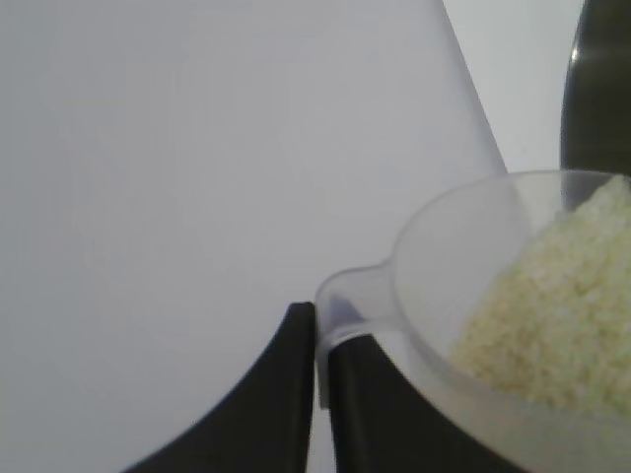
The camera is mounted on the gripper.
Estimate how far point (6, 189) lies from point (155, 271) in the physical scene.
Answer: Around 0.138 metres, point to point.
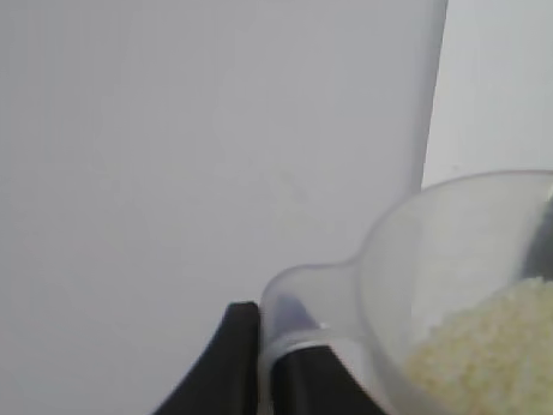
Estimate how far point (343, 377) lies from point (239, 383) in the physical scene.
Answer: Around 0.015 metres, point to point.
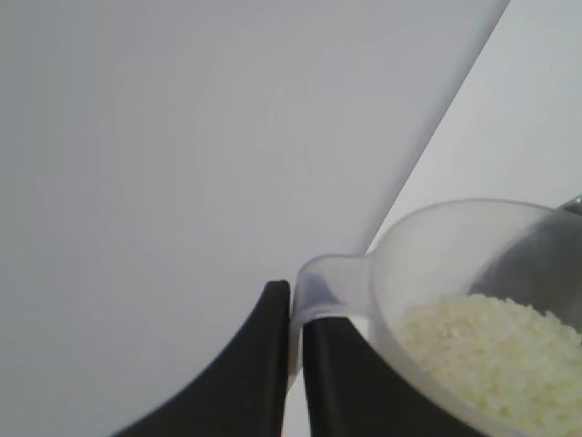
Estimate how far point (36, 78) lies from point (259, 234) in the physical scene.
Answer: Around 0.215 metres, point to point.
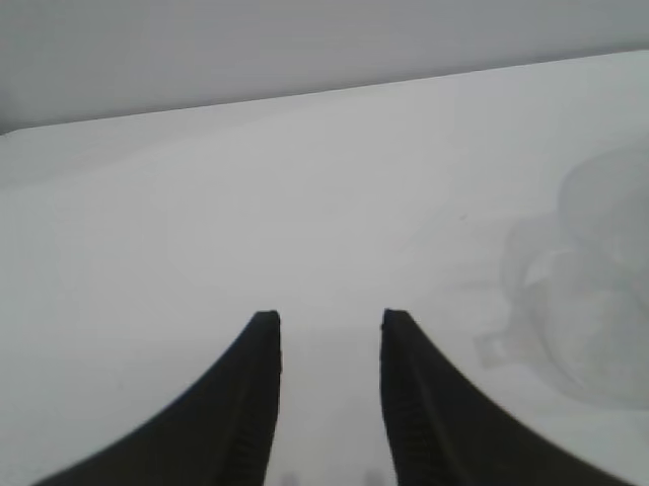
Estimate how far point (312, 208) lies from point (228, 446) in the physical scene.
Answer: Around 0.266 metres, point to point.
